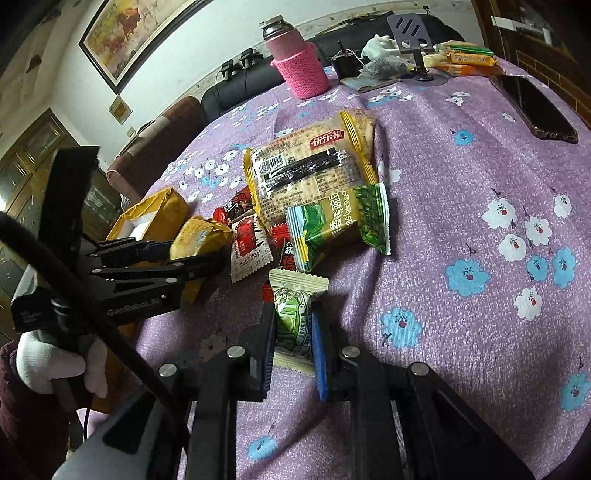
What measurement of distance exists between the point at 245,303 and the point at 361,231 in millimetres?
93

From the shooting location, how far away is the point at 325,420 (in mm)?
89

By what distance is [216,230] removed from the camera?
0.594ft

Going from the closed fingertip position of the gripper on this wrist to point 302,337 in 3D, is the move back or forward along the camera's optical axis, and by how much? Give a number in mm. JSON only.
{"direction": "back", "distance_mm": 25}

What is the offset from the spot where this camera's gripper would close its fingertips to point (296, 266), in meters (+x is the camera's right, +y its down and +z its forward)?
(0.001, -0.027, 0.003)

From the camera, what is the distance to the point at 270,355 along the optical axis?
84mm

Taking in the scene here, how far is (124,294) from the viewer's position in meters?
0.096

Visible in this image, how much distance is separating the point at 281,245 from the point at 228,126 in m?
0.482

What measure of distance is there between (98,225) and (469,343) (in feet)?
11.298

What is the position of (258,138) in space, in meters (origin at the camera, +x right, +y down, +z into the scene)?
(-0.055, -0.173, 0.320)

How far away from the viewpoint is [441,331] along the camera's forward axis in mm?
89

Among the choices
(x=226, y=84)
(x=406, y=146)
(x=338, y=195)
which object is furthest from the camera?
(x=226, y=84)

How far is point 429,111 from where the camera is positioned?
0.177m

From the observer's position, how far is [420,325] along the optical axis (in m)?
0.096

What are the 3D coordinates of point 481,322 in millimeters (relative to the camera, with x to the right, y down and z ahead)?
(93, 36, 79)

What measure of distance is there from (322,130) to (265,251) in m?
0.101

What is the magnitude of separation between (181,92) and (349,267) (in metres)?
2.111

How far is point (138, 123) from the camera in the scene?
5.576 feet

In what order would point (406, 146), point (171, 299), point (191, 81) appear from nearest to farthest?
point (171, 299)
point (406, 146)
point (191, 81)

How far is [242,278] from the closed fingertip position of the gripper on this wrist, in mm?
54

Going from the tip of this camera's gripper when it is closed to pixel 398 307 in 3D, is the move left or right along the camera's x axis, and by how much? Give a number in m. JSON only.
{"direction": "right", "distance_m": 0.054}

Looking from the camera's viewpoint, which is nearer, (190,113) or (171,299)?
(171,299)

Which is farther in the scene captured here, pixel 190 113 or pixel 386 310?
pixel 190 113

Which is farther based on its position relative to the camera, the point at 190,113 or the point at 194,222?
the point at 190,113

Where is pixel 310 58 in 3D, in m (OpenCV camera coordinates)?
(0.030, -0.339, 0.296)

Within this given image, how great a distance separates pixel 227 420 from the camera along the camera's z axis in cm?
4.8

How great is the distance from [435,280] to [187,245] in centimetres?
18.7
